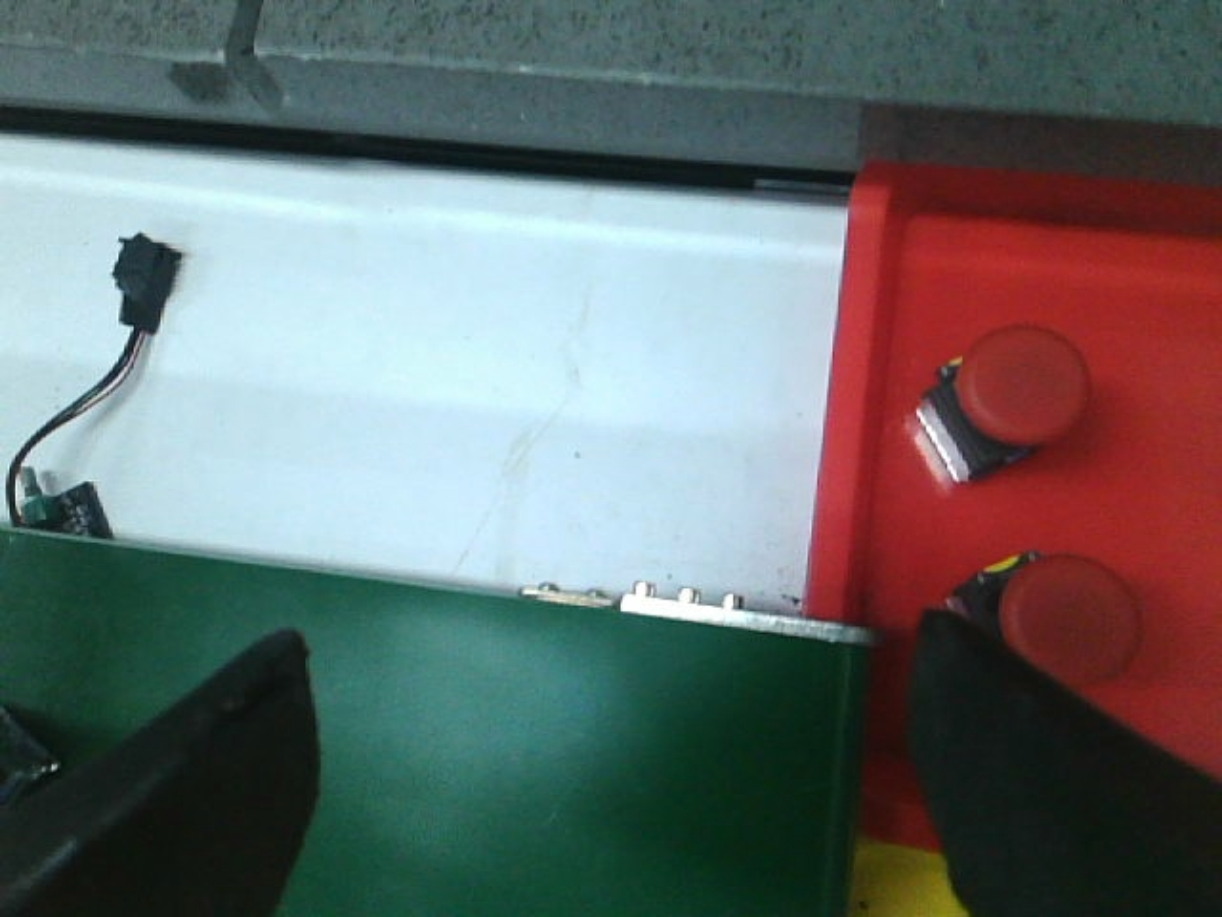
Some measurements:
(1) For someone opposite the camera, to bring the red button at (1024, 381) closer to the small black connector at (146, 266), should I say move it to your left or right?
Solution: Right
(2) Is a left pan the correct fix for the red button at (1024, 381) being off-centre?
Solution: No
